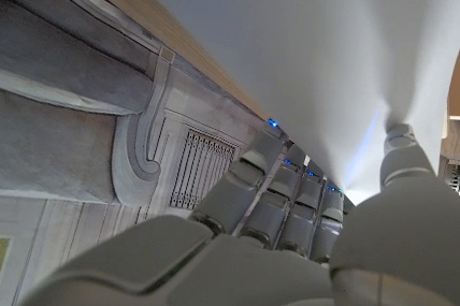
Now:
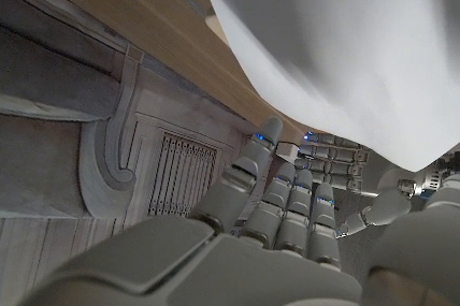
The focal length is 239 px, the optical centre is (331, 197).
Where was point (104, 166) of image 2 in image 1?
[134, 157]
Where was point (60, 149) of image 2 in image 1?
[97, 139]
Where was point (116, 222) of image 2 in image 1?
[141, 210]
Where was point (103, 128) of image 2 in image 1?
[135, 122]
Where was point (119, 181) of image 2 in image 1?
[146, 172]
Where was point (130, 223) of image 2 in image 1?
[153, 213]
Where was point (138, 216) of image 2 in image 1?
[160, 205]
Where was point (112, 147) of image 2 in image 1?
[142, 140]
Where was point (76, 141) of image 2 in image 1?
[112, 132]
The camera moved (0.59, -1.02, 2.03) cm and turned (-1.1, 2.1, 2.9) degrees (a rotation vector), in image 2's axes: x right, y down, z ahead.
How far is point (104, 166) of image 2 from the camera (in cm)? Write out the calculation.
In image 1: (134, 157)
Lens distortion: small
Corrected for the turn = (134, 157) rotated by (1.1, -2.1, -2.9) degrees = (116, 162)
Parallax in x = 116 - 104 = 12 px
Pixels from centre = 116 - 331 = -215 px
Depth = (focal length × move right - pixels from centre × move ahead) / parallax = (239 × 0.59 - (-215) × 2.03) / 12 = (141.01 - (-436.45)) / 12 = 577.46 / 12 = 48.1 cm
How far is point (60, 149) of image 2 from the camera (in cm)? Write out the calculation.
In image 1: (97, 139)
Lens distortion: small, but non-square pixels can throw off triangulation
Depth by eye ≈ 42.3 cm
